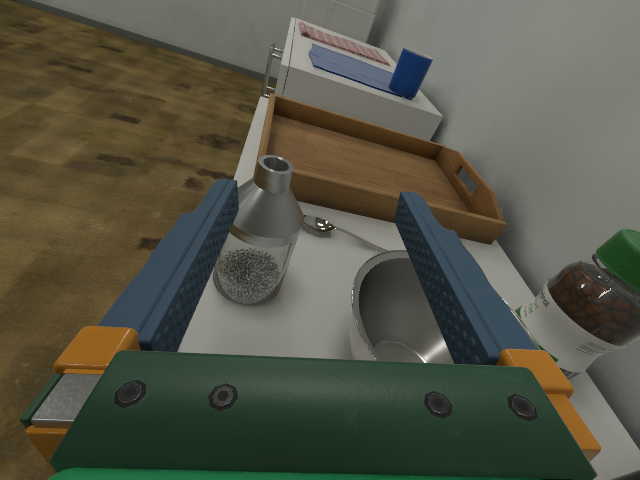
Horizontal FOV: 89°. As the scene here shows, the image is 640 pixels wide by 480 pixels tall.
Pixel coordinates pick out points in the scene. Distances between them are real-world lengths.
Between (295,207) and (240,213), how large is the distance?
1.77 inches

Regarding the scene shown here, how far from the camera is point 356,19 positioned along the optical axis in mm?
1502

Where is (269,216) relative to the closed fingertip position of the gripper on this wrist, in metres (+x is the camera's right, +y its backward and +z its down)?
(-0.038, -0.083, 0.002)

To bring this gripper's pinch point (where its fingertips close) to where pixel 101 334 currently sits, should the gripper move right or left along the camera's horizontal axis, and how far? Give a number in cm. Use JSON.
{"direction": "left", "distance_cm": 4.8}

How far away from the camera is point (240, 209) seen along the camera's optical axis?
251mm

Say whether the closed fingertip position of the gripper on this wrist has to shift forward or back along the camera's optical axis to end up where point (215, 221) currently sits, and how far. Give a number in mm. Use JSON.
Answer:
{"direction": "back", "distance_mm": 42}

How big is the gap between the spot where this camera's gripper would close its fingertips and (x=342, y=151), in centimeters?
48.3

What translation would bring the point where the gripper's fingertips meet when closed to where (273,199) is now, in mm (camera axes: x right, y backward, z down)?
(-35, -83, -11)

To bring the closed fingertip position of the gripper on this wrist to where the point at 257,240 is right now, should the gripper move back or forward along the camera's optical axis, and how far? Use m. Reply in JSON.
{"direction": "forward", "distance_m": 0.085}

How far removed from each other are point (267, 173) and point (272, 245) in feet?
0.185

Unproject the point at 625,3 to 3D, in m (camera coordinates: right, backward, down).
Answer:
(0.418, -0.446, -0.324)

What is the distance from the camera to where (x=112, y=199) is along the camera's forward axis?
138.2 centimetres

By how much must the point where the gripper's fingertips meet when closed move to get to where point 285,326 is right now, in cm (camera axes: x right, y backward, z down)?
(-3.2, -13.7, 10.1)

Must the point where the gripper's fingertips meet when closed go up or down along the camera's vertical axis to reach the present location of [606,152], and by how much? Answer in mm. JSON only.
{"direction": "up", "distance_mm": 95}

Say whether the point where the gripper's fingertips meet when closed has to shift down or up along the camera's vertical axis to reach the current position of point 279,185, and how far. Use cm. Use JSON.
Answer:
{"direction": "up", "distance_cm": 2.1}

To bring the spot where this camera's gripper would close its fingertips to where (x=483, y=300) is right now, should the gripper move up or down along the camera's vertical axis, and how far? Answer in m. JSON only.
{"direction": "down", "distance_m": 0.038}

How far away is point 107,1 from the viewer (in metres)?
2.766

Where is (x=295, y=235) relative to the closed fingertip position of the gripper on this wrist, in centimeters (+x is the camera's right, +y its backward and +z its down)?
(-1.9, -10.2, 1.6)

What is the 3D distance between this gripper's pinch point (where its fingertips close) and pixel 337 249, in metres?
0.249
